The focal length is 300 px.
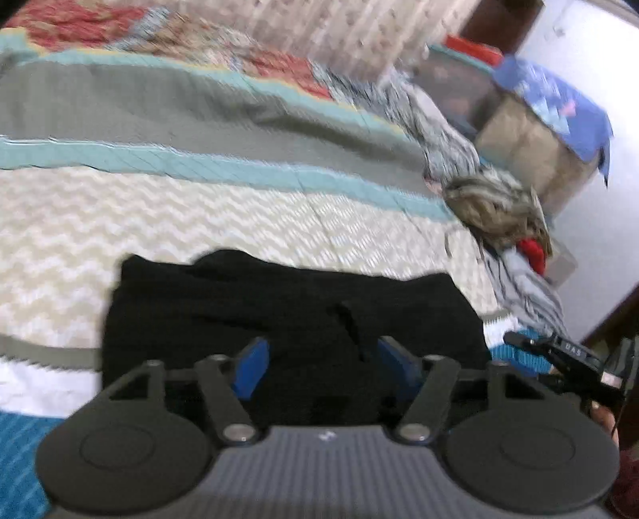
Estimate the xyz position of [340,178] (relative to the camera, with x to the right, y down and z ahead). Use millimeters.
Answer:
(24, -185, 567)

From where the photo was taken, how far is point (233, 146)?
1.641ft

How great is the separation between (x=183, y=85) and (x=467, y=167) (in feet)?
2.778

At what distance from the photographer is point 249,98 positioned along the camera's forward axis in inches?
21.26

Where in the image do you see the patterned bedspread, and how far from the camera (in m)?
(199,223), 0.331 m

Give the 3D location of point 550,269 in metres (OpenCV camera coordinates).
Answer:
(0.729, -0.007, 0.778)

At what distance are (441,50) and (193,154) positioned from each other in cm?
132.6

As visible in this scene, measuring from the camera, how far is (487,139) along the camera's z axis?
87.4 centimetres

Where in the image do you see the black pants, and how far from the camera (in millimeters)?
[279, 303], 261 millimeters

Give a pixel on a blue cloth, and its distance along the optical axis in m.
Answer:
[550, 104], 0.642 m

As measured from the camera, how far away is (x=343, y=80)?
3.418ft

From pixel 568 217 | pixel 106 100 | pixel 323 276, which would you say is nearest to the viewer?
pixel 323 276

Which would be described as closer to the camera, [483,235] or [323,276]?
[323,276]

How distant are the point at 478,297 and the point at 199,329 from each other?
43.9cm

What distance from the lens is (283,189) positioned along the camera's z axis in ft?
1.526

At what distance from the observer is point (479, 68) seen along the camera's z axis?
903 millimetres

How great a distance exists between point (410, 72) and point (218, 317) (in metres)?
1.571

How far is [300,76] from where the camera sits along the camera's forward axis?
870 mm

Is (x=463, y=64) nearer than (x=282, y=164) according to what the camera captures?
No

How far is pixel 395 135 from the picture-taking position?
0.772 meters
